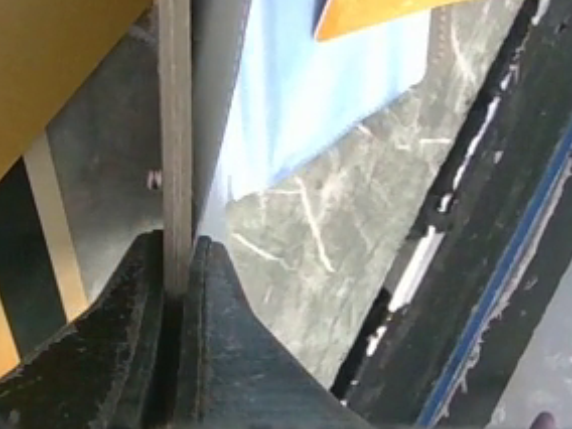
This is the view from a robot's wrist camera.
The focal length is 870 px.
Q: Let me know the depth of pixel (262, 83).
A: 7.1in, roughly.
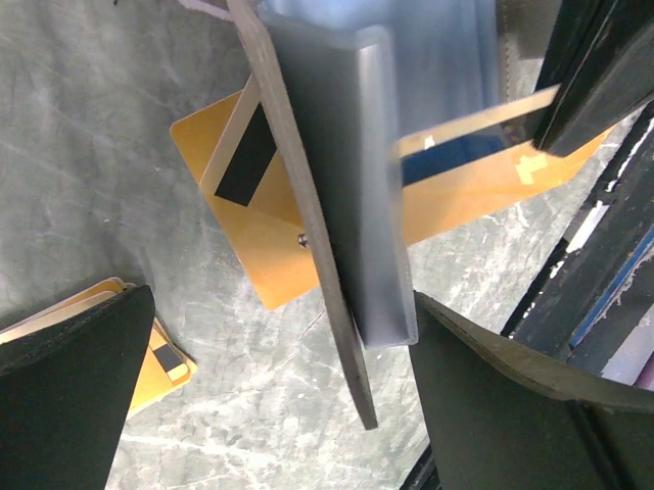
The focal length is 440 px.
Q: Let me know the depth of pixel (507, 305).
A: 10.0in, roughly.
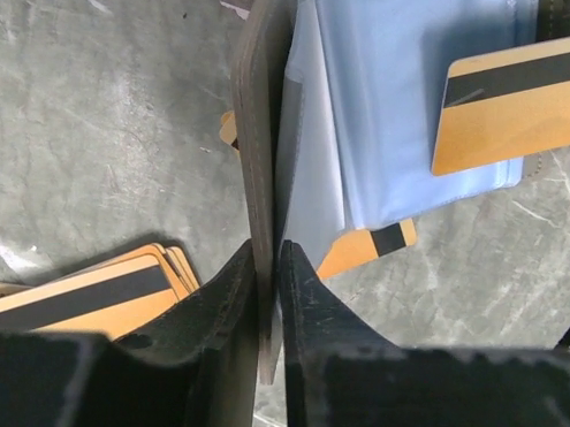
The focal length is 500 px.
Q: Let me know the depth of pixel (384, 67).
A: 6.1in, roughly.
